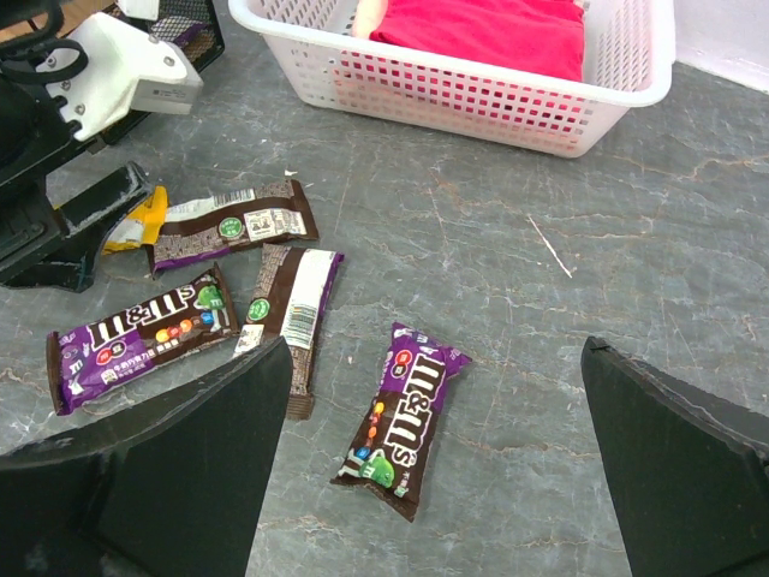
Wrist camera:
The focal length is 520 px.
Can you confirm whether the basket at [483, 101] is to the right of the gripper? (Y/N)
Y
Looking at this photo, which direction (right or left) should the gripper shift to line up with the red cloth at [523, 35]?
right
